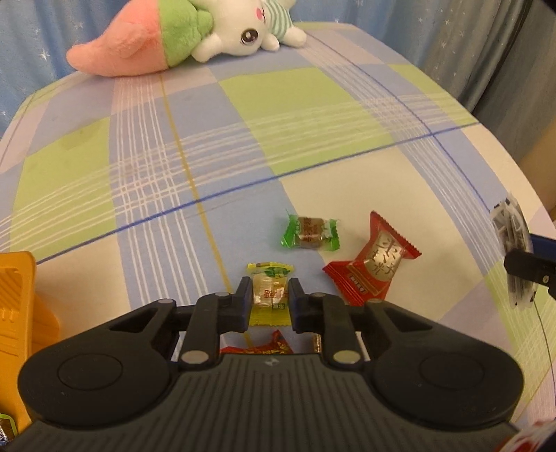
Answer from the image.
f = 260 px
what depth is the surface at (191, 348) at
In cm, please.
~6.5 centimeters

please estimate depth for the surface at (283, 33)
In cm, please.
~34.3 centimeters

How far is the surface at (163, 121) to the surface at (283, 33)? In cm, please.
~25.4 centimeters

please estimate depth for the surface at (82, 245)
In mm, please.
~182 millimeters

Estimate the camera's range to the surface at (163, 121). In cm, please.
~25.7 centimeters

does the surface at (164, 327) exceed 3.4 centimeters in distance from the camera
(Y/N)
Y

